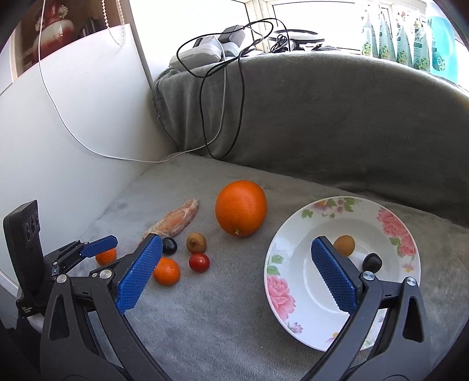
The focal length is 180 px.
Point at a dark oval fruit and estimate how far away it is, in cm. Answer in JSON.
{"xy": [372, 263], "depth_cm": 13.5}
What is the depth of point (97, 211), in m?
0.33
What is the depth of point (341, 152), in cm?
23.3
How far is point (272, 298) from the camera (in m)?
0.13
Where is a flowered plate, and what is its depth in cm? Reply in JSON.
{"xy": [302, 302], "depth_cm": 13.7}
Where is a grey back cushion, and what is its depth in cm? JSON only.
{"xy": [380, 129], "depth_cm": 17.2}
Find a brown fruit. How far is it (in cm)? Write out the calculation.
Position in the image: (196, 242)
Edges: (186, 243), (206, 241)
Size in pixels = sqrt((206 - 186)^2 + (243 - 241)^2) = 20 px
Actual size ≈ 2.5 cm
Depth = focal length * actual size / size in pixels = 180 * 2.5 / 20 = 22.5 cm
